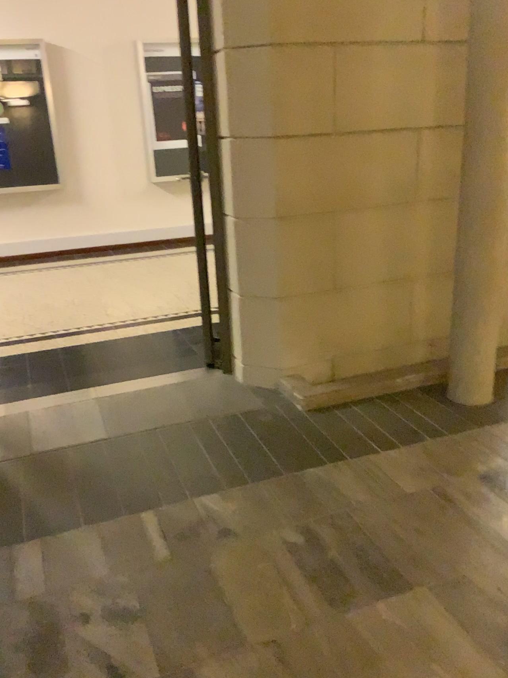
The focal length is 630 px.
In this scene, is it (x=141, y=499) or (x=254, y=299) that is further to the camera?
(x=254, y=299)

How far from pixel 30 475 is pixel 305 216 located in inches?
69.7

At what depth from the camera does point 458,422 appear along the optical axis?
299cm

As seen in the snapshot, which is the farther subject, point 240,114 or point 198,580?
point 240,114

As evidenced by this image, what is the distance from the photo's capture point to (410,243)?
3.46 metres

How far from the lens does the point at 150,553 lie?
7.18 feet

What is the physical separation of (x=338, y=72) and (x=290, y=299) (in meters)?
1.13

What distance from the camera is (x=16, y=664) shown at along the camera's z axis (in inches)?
70.2

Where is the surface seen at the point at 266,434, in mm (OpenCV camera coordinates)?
(60, 442, 2949)

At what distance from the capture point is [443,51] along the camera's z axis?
10.4ft

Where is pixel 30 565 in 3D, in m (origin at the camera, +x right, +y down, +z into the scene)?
(-0.75, 0.76, 2.15)

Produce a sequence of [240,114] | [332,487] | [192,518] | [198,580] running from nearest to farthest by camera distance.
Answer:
[198,580] → [192,518] → [332,487] → [240,114]

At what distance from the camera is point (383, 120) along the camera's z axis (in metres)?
3.17

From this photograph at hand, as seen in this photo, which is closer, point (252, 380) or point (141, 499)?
point (141, 499)

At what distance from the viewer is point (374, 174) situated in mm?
3252

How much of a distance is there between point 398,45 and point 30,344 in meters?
2.97

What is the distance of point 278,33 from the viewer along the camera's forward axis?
9.39ft

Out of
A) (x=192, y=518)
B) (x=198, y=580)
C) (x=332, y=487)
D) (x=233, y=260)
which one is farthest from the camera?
(x=233, y=260)

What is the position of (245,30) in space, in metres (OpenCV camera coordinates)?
(-0.04, -1.41, 2.87)

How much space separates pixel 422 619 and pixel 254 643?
0.50 meters

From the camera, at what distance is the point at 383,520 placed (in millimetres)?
2320

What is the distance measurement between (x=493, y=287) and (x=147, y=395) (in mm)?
1837

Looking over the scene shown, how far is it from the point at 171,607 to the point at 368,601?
60 centimetres
